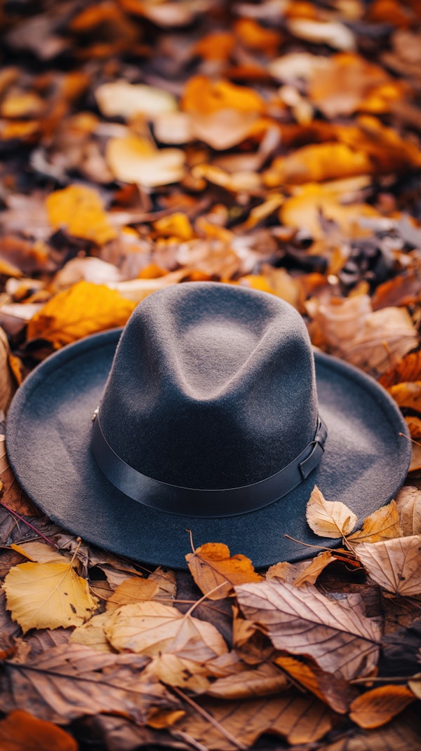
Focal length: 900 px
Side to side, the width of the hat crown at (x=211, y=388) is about 16.9 cm.
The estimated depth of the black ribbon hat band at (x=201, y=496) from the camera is 67.2 cm.
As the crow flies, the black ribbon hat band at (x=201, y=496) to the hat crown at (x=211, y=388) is 8.2 cm.
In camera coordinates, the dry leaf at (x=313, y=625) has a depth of 62.9 cm.
